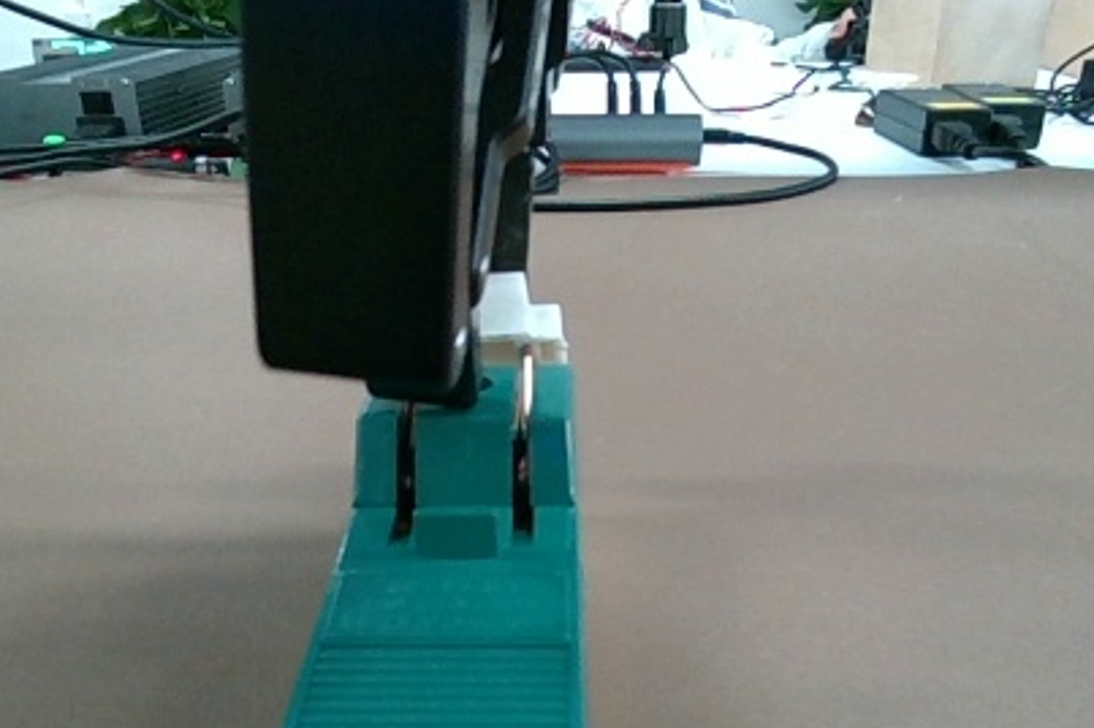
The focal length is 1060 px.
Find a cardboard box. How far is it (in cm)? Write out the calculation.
Location: (937, 28)
Edges: (873, 27), (1044, 32)
Apparent size = √((1044 - 873)² + (32 - 27)²) = 171 px
Real size ≈ 15.3 cm
Distance from the camera = focal length × real size / apparent size = 1060 × 15.3 / 171 = 94.8 cm
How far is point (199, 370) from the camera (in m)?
0.35
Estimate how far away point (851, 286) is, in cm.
42.1
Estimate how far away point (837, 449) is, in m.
0.29
